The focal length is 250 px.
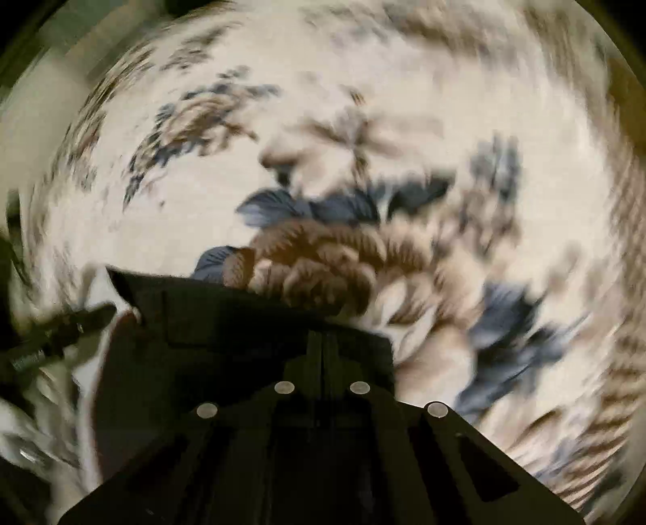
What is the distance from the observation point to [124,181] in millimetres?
304

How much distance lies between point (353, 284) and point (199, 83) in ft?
1.46

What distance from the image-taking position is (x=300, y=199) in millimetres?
216

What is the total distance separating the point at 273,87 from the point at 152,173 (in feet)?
0.71

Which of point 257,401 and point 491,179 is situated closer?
point 257,401

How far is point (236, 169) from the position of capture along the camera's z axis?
242 millimetres

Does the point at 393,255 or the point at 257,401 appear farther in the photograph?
the point at 393,255

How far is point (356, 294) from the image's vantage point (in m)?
0.18

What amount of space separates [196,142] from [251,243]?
18.9 centimetres

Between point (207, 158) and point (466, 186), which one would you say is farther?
point (207, 158)

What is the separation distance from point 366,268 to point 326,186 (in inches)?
3.29

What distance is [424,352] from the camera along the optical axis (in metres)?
0.17

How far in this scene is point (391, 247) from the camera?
0.18 m

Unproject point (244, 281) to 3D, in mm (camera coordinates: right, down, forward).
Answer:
(-70, 8, 212)

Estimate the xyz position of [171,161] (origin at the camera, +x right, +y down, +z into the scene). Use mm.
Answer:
(-214, -158, 275)

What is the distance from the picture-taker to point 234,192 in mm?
237

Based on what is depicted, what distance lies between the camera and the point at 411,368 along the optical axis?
0.17 m

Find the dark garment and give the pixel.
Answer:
[210, 315]
